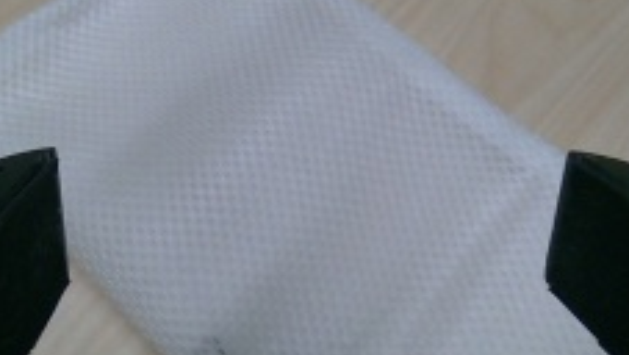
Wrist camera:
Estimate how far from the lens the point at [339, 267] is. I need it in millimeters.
214
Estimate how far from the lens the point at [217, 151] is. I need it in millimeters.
229
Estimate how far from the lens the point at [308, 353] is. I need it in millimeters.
203
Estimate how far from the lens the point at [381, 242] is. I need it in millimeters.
219
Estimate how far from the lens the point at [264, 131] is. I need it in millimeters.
232
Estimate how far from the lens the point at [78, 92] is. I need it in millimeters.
237
